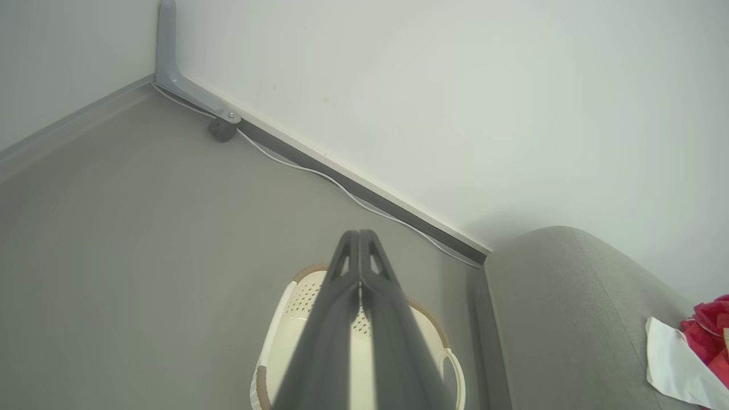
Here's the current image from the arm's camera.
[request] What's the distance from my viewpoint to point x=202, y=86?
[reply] about 28.1 inches
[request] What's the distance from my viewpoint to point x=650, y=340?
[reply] about 16.8 inches
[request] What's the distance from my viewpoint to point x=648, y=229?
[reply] about 30.6 inches
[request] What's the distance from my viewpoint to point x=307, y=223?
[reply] about 27.9 inches
